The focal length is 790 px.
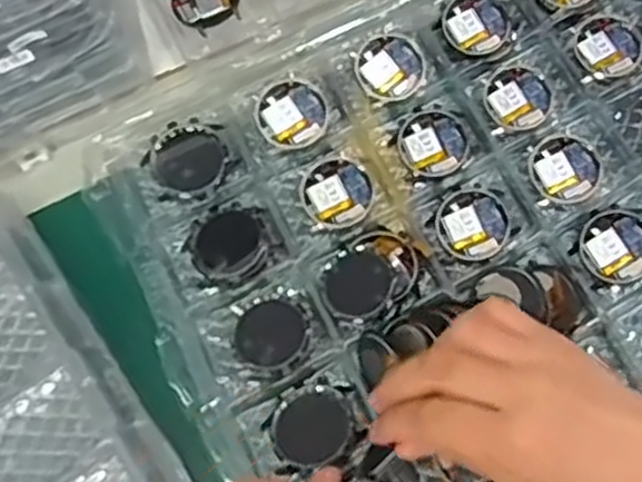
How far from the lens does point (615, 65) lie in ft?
1.595

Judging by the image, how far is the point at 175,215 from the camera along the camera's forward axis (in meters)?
0.505

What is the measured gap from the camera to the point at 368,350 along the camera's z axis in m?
0.458

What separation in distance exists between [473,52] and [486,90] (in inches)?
1.08

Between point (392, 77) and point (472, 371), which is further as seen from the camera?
point (392, 77)

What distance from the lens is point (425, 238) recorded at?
1.584ft

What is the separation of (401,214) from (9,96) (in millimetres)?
236

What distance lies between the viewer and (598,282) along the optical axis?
0.456 metres

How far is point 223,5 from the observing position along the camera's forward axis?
52.2 centimetres

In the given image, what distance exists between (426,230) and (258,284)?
0.104 m

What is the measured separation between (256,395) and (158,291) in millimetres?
80

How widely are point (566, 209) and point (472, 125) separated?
8.0 centimetres

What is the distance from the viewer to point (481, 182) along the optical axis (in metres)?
0.486

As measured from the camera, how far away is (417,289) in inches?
18.59

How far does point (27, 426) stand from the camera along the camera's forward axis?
49.2 centimetres

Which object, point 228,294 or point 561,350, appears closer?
point 561,350

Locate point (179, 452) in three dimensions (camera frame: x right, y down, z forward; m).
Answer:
(-0.075, 0.115, 0.479)

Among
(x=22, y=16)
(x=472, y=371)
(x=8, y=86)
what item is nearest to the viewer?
(x=472, y=371)

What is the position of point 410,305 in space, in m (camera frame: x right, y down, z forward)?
(0.053, 0.038, 0.473)

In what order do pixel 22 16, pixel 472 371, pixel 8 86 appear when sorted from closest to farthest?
pixel 472 371 < pixel 22 16 < pixel 8 86

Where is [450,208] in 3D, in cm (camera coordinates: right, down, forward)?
(7.9, -1.9, 48.1)

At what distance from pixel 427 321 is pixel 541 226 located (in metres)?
0.098
